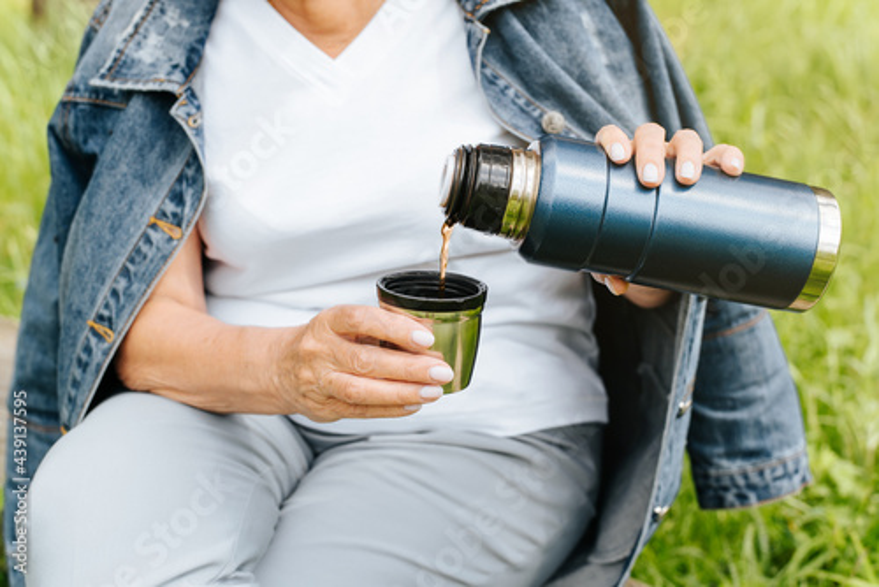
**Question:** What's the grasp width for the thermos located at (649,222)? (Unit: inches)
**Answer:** 3.3 in

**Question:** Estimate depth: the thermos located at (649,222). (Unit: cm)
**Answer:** 96.2 cm

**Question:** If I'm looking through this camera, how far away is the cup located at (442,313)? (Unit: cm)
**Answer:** 91.1 cm

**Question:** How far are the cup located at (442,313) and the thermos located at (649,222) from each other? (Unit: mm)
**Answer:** 162 mm

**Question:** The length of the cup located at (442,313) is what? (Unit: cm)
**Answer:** 7.5 cm

